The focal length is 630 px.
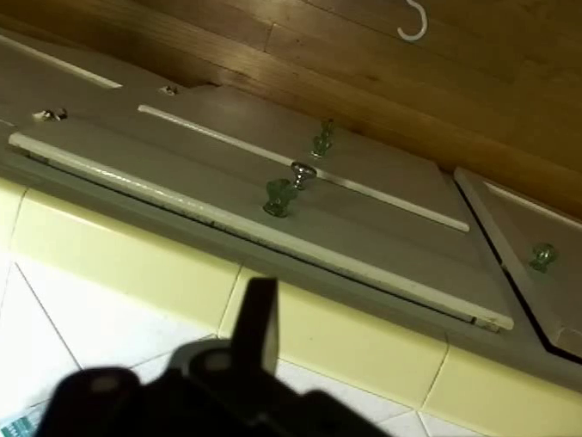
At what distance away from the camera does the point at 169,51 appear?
133.5 centimetres

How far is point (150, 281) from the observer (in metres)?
0.443

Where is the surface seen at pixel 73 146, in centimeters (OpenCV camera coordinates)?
(-18.7, -6.2, 55.8)

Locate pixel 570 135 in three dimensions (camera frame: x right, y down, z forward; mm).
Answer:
(572, -170, 1267)

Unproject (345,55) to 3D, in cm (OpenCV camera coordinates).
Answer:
(11.1, -33.1, 128.6)

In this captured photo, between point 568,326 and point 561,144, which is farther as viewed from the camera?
point 561,144

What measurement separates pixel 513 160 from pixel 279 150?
0.644 metres

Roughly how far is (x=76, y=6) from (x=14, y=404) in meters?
1.051

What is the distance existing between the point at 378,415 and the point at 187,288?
16.3 cm

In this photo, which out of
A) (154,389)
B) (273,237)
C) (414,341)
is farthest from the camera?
(273,237)

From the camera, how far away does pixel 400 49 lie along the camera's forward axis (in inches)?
49.89

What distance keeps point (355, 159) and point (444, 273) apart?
44.7 cm

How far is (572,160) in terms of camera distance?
1.280 metres

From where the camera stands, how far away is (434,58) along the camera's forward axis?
1261 mm

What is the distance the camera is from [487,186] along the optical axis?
1.255 metres

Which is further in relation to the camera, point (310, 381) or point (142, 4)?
point (142, 4)

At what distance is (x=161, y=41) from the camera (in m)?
1.332

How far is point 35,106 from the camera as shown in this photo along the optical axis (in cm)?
66.8

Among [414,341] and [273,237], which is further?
[273,237]

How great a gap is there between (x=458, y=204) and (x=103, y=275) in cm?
70.5

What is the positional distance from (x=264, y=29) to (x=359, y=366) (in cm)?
99.2

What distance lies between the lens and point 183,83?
134.9cm

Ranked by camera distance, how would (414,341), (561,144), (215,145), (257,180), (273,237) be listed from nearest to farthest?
(414,341) → (273,237) → (257,180) → (215,145) → (561,144)
